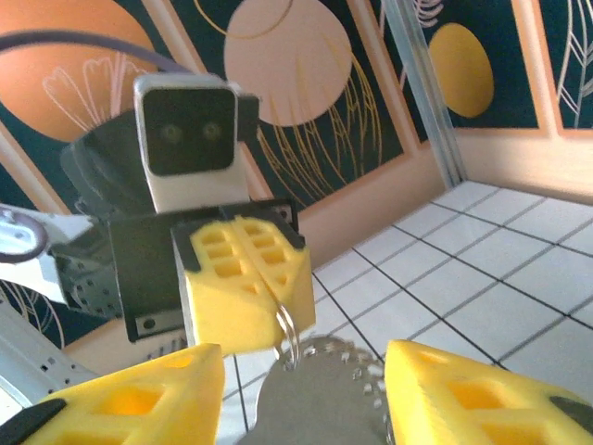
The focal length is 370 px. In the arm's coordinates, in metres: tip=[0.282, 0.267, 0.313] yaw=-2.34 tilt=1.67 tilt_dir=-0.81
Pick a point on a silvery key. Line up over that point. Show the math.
Silvery key: at (323, 403)
Spot straight below the gripper: below the image
Gap right in the image ~ -0.006 m
Gap up in the image ~ 0.012 m
Image right, in the arm's axes = (cos(yaw), sin(yaw)) = (cos(-2.34), sin(-2.34)) = (-0.696, -0.718)
Image up, in the arm's axes = (-sin(yaw), cos(yaw)) = (0.718, -0.696)
Move = gap right * image right + gap up * image up = -0.006 * (-0.696, -0.718) + 0.012 * (0.718, -0.696) = (0.013, -0.004) m
New position = tip + move = (0.282, 0.267) + (0.013, -0.004) = (0.295, 0.263) m
Distance to move = sqrt(0.013**2 + (-0.004)**2) = 0.014 m
Lined up before moving (within 0.02 m)? 0.014 < 0.02, so yes
